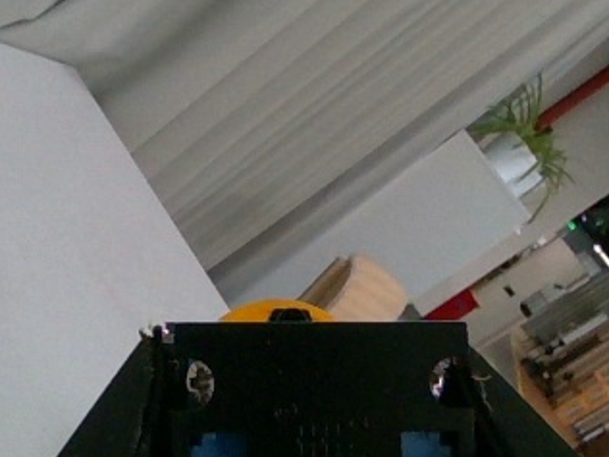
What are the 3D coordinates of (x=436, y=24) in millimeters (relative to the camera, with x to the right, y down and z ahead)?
(223, -349, 1317)

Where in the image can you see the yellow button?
[280,311]

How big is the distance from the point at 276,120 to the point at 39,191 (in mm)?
630

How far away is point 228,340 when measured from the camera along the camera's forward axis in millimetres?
85

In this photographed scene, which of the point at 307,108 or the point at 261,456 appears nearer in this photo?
the point at 261,456

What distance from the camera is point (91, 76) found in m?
0.968

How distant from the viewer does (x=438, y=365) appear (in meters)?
0.088

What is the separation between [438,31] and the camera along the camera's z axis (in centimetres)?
136.3

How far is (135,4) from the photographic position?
2.770 ft

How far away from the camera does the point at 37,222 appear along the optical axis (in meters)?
0.660

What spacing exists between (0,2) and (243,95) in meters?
0.441

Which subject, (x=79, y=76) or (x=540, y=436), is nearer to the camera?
(x=540, y=436)

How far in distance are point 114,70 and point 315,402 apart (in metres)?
0.950

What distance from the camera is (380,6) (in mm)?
1151

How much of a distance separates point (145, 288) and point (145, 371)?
0.701m

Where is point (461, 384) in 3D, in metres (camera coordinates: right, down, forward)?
(0.018, 0.018, 0.091)

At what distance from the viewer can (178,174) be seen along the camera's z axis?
124.1 centimetres

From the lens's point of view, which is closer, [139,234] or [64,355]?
[64,355]
